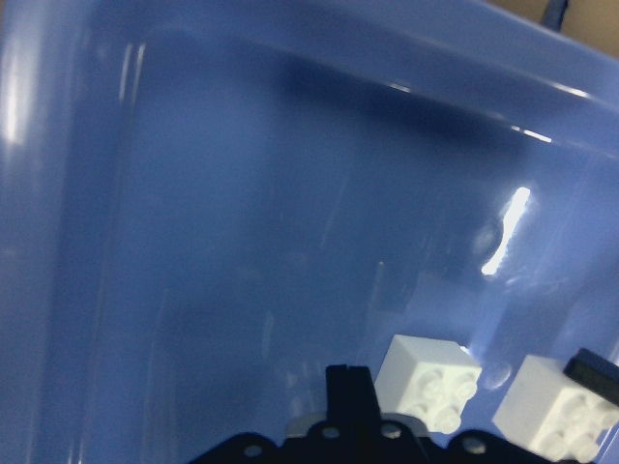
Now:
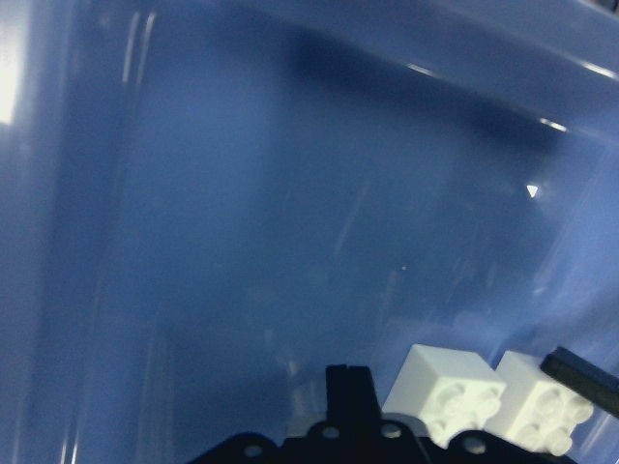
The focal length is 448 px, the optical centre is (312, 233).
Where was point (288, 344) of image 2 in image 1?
[279, 338]
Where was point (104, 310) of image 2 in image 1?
[110, 310]
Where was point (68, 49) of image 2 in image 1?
[74, 79]
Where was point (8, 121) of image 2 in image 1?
[21, 140]
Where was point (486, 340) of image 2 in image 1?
[464, 328]
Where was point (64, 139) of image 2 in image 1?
[71, 157]
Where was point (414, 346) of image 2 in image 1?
[395, 336]
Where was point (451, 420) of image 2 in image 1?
[431, 404]
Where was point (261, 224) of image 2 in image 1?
[249, 228]
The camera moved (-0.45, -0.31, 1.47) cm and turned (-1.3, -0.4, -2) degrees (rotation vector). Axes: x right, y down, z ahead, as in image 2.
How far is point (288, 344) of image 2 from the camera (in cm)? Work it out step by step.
Same point in image 1: (279, 338)
Lens distortion: small
With the camera's turn undone = (279, 338) rotated by (1.3, 0.4, 2) degrees = (279, 326)
Shift in y = 326 - 344 = -18 px
Pixels from centre = 326 - 233 = 93 px
Depth = (focal length × move down - pixels from centre × move ahead) / shift = (448 × (-0.31) - 93 × 1.47) / (-18) = (-138.88 - 136.71) / (-18) = -275.59 / (-18) = 15.3 cm
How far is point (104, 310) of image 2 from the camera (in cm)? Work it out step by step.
Same point in image 1: (110, 310)
Lens distortion: small
With the camera's turn undone = (110, 310) rotated by (1.3, 0.4, 2) degrees = (112, 292)
Shift in y = 292 - 310 = -18 px
Pixels from centre = 292 - 233 = 59 px
Depth = (focal length × move down - pixels from centre × move ahead) / shift = (448 × (-0.31) - 59 × 1.47) / (-18) = (-138.88 - 86.73) / (-18) = -225.61 / (-18) = 12.5 cm
